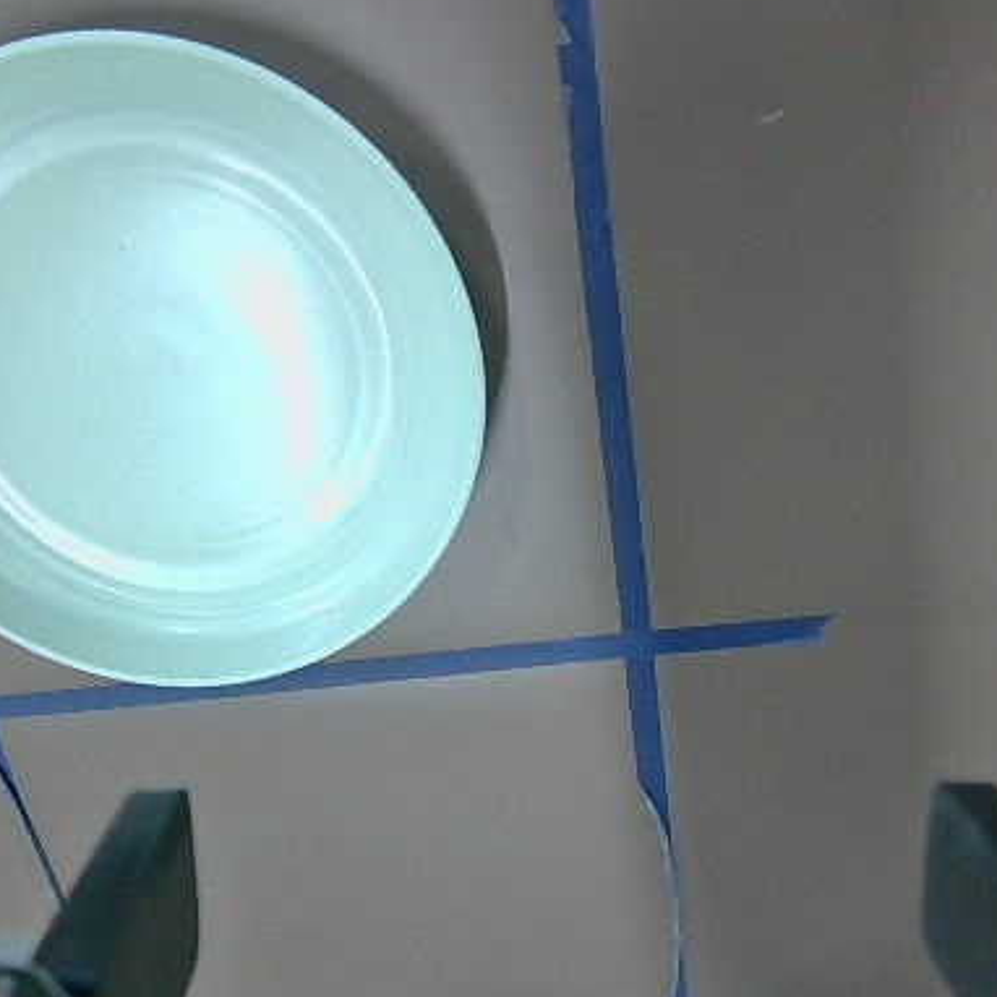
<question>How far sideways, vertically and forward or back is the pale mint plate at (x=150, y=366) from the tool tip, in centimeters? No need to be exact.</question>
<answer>11 to the left, 4 up, 22 forward</answer>
